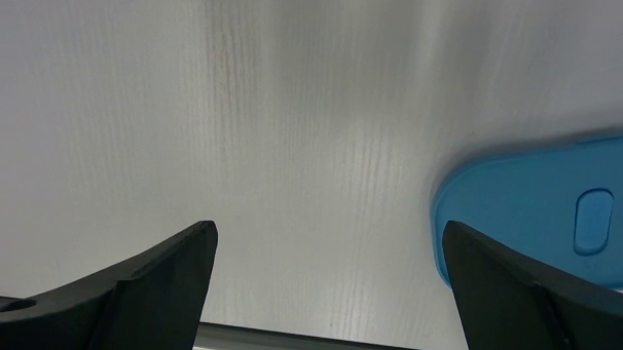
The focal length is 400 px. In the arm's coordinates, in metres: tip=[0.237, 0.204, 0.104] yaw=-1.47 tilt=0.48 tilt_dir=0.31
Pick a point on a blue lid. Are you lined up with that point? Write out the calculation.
Blue lid: at (574, 205)
Where the gripper would land: (347, 149)
Offset right in the image ≈ 0.133 m
Offset up in the image ≈ -0.030 m
Image right, in the arm's axes = (cos(yaw), sin(yaw)) = (cos(-1.47), sin(-1.47)) = (0.101, -0.995)
Image up, in the arm's axes = (-sin(yaw), cos(yaw)) = (0.995, 0.101)
Move = offset right × image right + offset up × image up = 0.133 × (0.101, -0.995) + (-0.030) × (0.995, 0.101) = (-0.016, -0.135) m
Goal = tip + move = (0.237, 0.204) + (-0.016, -0.135) = (0.221, 0.069) m
Length of the move = √((-0.016)² + (-0.135)²) = 0.136 m
Lined up (within 0.02 m)? 0.136 ≥ 0.02, so no
